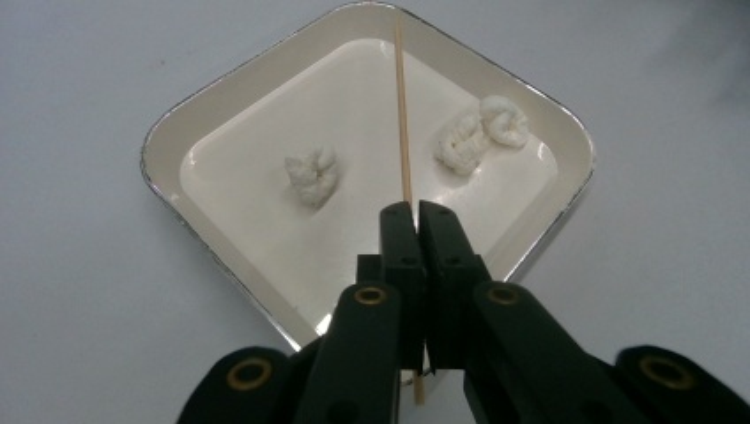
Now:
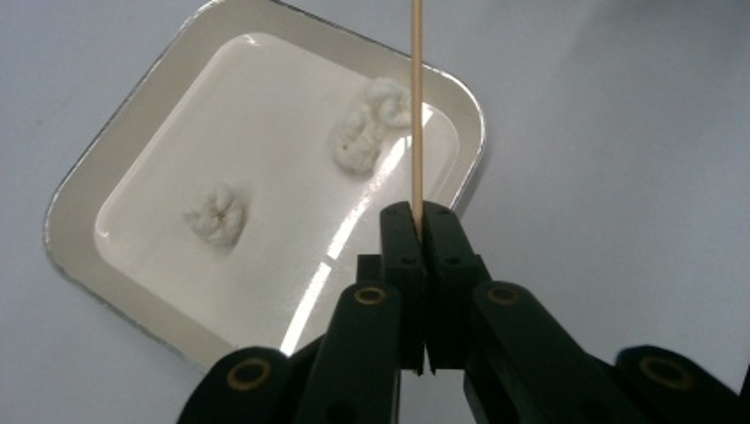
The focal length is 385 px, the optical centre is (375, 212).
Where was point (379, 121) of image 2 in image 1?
[487, 132]
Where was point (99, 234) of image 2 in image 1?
[189, 162]
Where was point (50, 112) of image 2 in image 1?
[174, 56]
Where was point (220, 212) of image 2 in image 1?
[319, 170]
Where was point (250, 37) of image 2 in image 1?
[375, 42]
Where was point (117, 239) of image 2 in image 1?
[202, 174]
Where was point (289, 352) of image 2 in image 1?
hidden
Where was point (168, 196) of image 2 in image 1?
[264, 150]
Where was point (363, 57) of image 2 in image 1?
[481, 78]
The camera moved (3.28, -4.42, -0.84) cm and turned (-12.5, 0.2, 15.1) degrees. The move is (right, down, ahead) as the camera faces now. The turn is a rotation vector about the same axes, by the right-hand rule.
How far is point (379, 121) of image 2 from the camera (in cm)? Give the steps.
Match in image 1: (487, 132)
Lens distortion: small
Without the rotation = (487, 132) rotated by (12.5, -0.2, -15.1) degrees = (456, 10)
Disparity in y = 10 - 121 = -111 px
Pixels from centre = 10 - 212 = -202 px
Depth = (focal length · move down - pixels from centre · move ahead) / disparity = (385 · (-4.42) - (-202) · (-0.84)) / (-111) = (-1701.7 - 169.68) / (-111) = -1871.38 / (-111) = 16.9 cm
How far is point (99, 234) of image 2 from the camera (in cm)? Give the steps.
Match in image 1: (189, 162)
Lens distortion: small
Without the rotation = (189, 162) rotated by (12.5, -0.2, -15.1) degrees = (162, 128)
Disparity in y = 128 - 234 = -106 px
Pixels from centre = 128 - 212 = -84 px
Depth = (focal length · move down - pixels from centre · move ahead) / disparity = (385 · (-4.42) - (-84) · (-0.84)) / (-106) = (-1701.7 - 70.56) / (-106) = -1772.26 / (-106) = 16.7 cm
